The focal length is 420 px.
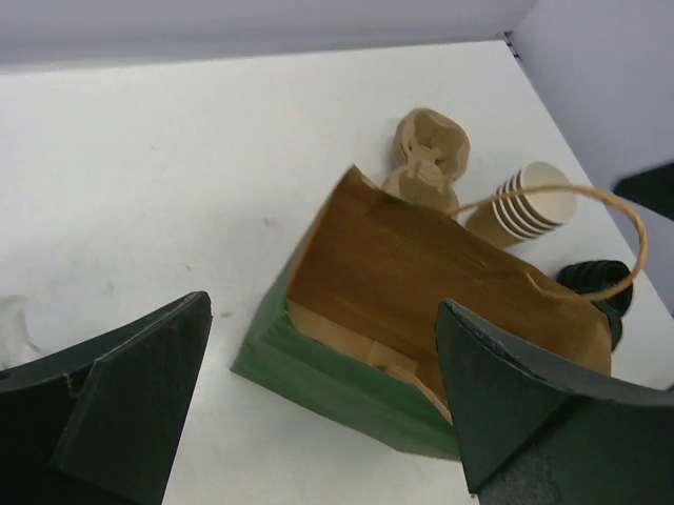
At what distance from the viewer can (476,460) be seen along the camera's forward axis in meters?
0.104

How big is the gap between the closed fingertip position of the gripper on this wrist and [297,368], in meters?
0.182

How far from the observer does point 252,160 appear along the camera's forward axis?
1.801ft

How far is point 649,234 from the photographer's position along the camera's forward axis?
30.12 inches

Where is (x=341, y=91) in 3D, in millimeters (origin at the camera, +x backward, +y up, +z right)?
(-644, 260, 11)

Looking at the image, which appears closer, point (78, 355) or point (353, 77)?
point (78, 355)

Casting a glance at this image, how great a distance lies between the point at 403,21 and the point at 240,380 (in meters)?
0.653

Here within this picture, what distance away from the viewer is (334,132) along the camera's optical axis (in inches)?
24.04

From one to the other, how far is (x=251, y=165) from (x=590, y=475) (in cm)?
52.9

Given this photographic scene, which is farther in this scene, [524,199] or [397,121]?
[397,121]

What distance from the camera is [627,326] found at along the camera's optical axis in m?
0.672

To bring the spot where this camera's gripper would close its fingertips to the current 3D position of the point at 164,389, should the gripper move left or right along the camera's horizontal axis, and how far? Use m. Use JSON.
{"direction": "left", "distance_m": 0.042}

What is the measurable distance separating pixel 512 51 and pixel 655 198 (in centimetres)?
71.2

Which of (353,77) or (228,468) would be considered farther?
(353,77)

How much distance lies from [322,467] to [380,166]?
40.9cm

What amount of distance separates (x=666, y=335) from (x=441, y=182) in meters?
0.493

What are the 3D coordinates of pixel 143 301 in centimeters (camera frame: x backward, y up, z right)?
(-44.4, -4.8, -20.6)

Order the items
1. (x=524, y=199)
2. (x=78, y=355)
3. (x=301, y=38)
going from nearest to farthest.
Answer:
(x=78, y=355)
(x=524, y=199)
(x=301, y=38)

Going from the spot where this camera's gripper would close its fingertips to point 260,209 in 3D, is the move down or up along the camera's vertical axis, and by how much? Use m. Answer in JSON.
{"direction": "up", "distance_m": 0.078}

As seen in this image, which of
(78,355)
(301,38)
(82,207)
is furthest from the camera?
(301,38)

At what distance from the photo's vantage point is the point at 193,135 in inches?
20.98

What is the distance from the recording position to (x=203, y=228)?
1.623ft

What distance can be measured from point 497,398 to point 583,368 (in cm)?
1.9

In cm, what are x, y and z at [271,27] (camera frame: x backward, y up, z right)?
(-62.1, 34.7, -9.6)

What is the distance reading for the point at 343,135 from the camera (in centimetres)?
61.4

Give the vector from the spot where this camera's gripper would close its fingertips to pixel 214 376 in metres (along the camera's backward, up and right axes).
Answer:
(-0.293, -0.110, -0.124)

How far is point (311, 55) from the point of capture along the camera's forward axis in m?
0.650
